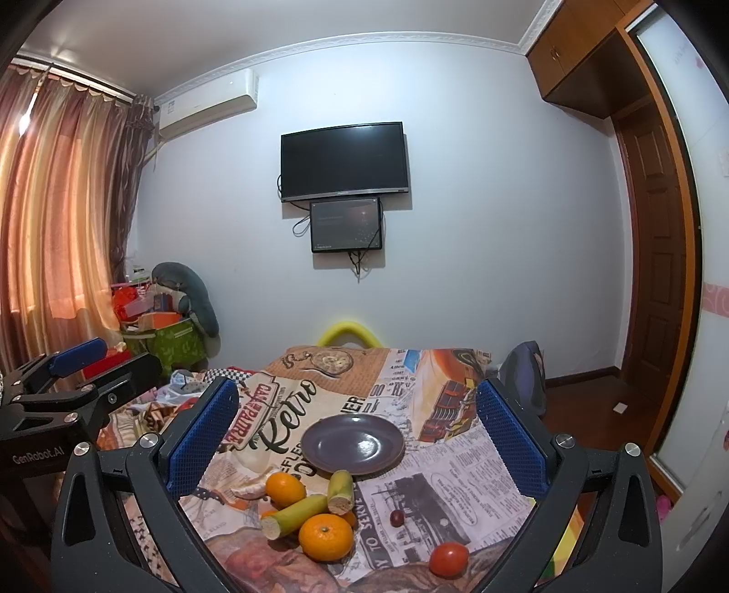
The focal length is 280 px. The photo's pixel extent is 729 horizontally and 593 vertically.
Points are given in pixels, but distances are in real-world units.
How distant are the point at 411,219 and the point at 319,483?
1408 mm

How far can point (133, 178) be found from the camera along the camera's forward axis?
59.46 inches

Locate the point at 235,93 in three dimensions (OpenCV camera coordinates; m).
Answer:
(-0.790, -1.363, 1.349)

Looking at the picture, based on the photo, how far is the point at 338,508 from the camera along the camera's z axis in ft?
0.94

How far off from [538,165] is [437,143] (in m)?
0.68

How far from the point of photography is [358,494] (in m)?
0.36

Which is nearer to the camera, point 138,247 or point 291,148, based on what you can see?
point 291,148

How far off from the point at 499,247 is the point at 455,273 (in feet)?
1.05

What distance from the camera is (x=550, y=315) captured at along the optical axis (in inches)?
59.47

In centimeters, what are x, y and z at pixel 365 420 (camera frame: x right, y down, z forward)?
(2.1, 25.1, 56.3)

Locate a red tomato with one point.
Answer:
(449, 559)

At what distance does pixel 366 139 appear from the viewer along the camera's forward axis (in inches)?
55.28

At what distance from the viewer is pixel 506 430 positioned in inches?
3.39

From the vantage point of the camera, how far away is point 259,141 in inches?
60.24

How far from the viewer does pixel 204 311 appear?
161.4 centimetres

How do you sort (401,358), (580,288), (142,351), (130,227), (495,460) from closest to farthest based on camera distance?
(495,460) → (401,358) → (142,351) → (580,288) → (130,227)

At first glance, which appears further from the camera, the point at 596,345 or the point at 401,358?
the point at 596,345

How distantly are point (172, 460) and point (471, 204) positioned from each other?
1.69 metres

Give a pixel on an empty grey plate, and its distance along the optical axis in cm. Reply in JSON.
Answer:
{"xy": [353, 444], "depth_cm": 49.6}
